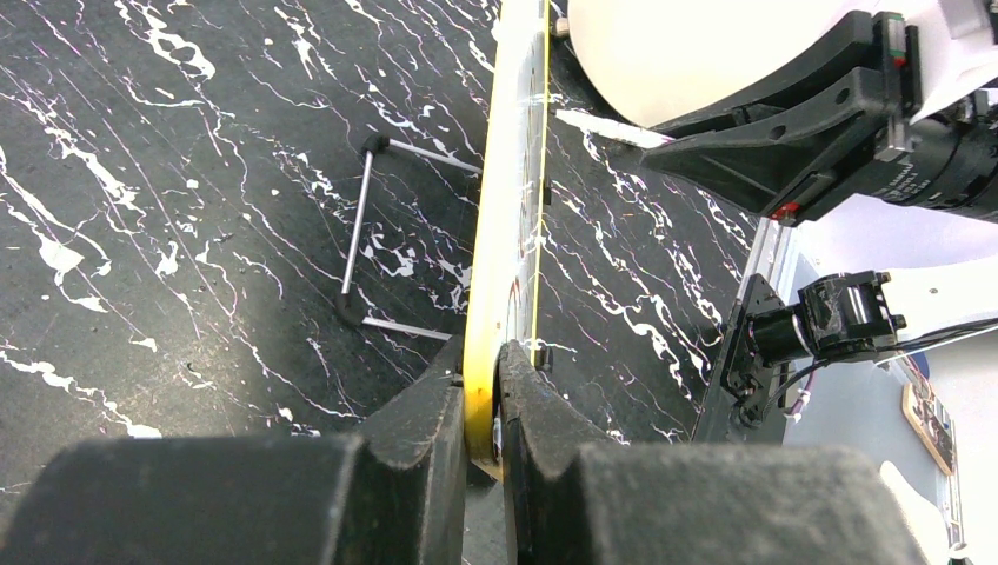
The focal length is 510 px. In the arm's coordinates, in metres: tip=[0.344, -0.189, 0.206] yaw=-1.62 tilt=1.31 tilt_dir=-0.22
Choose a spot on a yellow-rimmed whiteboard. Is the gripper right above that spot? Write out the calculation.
Yellow-rimmed whiteboard: pixel (507, 234)
Where the gripper would land: (300, 420)
Gap right in the picture ~ -0.015 m (measured in the arm's xy plane; from this camera angle, the point appears right of the landing spot)
Gap up in the picture ~ 0.017 m
Picture right, in the arm's axes = (cos(yaw), sin(yaw)) = (cos(-1.62), sin(-1.62)) = (-0.049, -0.999)
Picture up, in the arm's axes = (-sin(yaw), cos(yaw)) = (0.999, -0.049)
Move = gap right * picture right + gap up * picture up = -0.015 * (-0.049, -0.999) + 0.017 * (0.999, -0.049) = (0.018, 0.014) m
New position = tip + move = (0.344, -0.189) + (0.018, 0.014) = (0.362, -0.175) m
Length of the move = sqrt(0.018**2 + 0.014**2) = 0.023 m
Lined up (within 0.02 m)? 0.023 >= 0.02, so no
